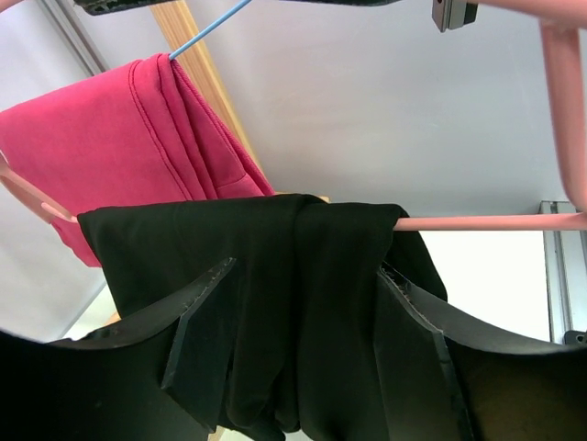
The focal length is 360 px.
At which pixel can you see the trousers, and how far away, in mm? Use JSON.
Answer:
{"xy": [275, 303], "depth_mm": 154}

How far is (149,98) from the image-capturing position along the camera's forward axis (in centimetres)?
32.6

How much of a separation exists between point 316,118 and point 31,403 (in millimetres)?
571

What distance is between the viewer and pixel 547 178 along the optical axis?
20.23 inches

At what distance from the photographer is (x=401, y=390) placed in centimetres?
9.4

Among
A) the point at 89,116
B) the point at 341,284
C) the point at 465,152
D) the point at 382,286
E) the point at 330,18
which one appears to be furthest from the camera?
the point at 465,152

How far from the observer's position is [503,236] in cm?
50.3

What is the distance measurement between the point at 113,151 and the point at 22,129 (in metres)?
0.12

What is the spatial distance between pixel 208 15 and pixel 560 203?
1.902ft

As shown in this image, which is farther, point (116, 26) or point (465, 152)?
point (116, 26)

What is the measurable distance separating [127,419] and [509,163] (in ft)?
1.90

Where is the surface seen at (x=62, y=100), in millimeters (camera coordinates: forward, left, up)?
(361, 240, 123)

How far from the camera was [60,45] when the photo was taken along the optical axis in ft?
1.97

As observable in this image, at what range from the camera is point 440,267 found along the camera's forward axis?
1.635 feet

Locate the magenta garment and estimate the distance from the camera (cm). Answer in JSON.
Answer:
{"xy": [110, 155], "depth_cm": 38.0}

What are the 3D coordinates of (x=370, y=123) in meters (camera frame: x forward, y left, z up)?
(0.551, -0.111, 0.150)

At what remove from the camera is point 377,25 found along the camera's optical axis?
450 millimetres

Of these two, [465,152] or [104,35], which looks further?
[104,35]

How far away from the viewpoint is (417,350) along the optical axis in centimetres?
8.0
